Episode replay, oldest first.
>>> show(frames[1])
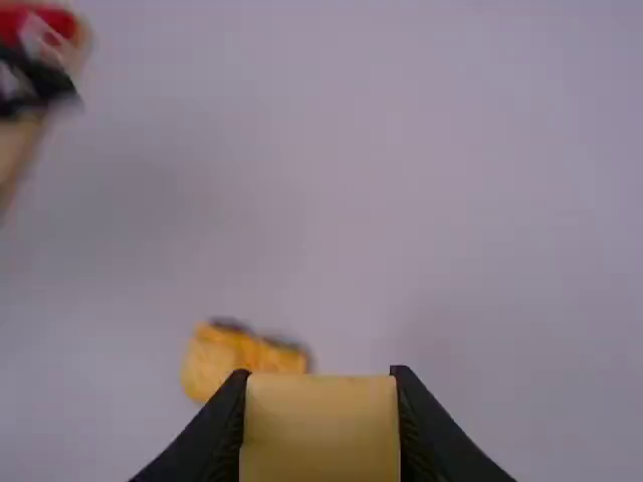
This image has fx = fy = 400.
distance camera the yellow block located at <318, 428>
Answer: around 8.0 centimetres
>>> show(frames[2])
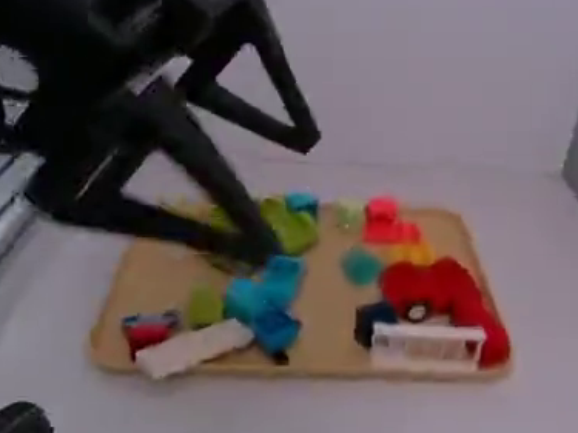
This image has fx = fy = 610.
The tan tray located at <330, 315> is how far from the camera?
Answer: around 58.5 centimetres
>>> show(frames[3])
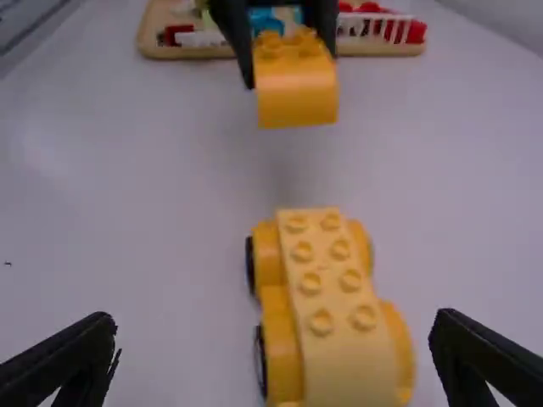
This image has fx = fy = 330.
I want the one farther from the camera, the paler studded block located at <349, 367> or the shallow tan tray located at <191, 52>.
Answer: the shallow tan tray
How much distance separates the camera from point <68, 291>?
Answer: around 16.7 centimetres
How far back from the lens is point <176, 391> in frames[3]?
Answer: around 13.6 centimetres
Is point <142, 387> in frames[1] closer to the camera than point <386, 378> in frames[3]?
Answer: no
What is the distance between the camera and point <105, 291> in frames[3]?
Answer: around 16.8 centimetres
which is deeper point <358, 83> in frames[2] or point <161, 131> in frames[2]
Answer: point <358, 83> in frames[2]
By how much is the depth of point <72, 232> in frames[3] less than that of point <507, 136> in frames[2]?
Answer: 62.5 centimetres
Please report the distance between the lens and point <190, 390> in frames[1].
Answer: around 30.5 centimetres
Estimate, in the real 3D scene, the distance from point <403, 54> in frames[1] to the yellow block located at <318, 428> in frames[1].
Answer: around 35.8 centimetres
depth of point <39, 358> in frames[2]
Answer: around 53.8 centimetres
